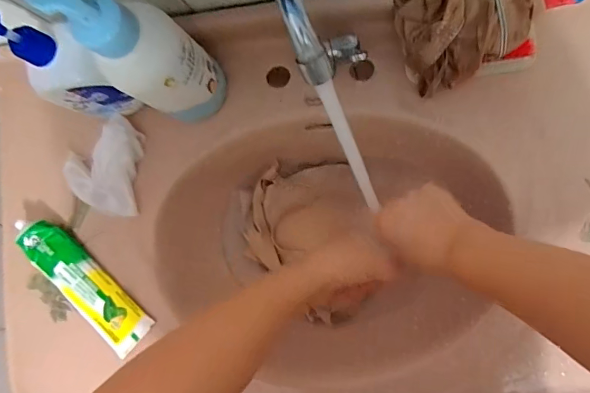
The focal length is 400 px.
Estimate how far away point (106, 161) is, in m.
0.452
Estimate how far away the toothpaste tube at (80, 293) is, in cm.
46.6
